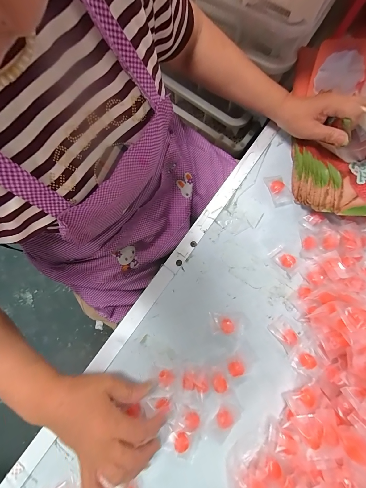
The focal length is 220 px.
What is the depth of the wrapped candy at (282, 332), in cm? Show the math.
Edge pixels: (274, 319), (295, 346)
True span ≈ 5.3 cm
Apparent span = √((295 − 274)² + (346 − 319)²) = 34 px
Distance = focal length × true span / apparent span = 220 × 5.3 / 34 = 34.3 cm
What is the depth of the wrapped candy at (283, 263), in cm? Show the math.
Edge pixels: (270, 252), (294, 273)
True span ≈ 5.1 cm
Apparent span = √((294 − 270)² + (273 − 252)²) = 32 px
Distance = focal length × true span / apparent span = 220 × 5.1 / 32 = 35.1 cm
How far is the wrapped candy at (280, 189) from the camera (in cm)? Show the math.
Edge pixels: (273, 176), (285, 205)
True span ≈ 5.3 cm
Apparent span = √((285 − 273)² + (205 − 176)²) = 31 px
Distance = focal length × true span / apparent span = 220 × 5.3 / 31 = 37.6 cm
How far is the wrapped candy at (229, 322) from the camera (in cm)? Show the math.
Edge pixels: (210, 324), (244, 325)
True span ≈ 5.2 cm
Apparent span = √((244 − 210)² + (325 − 324)²) = 34 px
Distance = focal length × true span / apparent span = 220 × 5.2 / 34 = 33.6 cm
